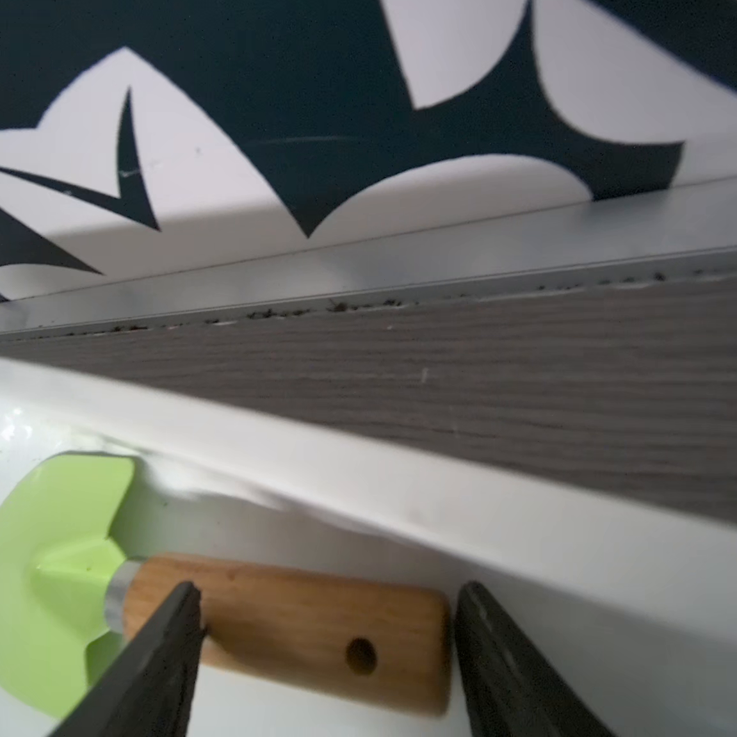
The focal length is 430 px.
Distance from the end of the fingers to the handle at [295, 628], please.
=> 1.6 centimetres
